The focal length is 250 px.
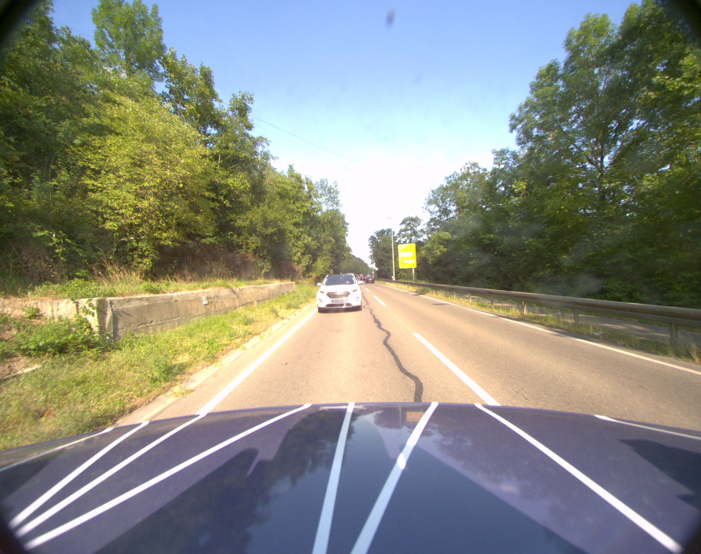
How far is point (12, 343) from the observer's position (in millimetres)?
3662

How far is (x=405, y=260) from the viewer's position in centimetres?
3574

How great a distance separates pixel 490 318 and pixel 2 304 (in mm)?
11772

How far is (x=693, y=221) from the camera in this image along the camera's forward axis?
24.5 feet

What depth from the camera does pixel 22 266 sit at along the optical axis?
219 inches

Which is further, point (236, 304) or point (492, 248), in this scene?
point (492, 248)

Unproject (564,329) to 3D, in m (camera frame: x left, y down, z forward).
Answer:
(-5.85, 1.36, 6.77)

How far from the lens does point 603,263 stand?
29.8ft

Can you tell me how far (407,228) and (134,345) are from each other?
5704 centimetres

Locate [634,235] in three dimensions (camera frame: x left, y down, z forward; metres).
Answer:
(-10.06, -1.57, 8.75)

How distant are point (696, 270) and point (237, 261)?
18363 millimetres

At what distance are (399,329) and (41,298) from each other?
25.9 feet

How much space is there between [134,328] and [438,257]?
986 inches

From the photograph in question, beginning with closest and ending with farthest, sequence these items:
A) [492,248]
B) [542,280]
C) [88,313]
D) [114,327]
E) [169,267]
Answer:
1. [88,313]
2. [114,327]
3. [169,267]
4. [542,280]
5. [492,248]

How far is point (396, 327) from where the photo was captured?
7.63 m

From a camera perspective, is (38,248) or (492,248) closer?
(38,248)

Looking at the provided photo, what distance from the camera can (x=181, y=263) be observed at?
34.7 ft

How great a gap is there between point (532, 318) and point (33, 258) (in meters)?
13.7

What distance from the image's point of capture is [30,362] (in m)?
3.61

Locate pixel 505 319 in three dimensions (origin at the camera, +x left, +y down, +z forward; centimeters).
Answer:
(-537, 138, 861)

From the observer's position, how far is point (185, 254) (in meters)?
10.9

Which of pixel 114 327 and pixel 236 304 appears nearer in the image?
pixel 114 327

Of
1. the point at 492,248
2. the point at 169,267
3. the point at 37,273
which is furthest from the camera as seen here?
the point at 492,248
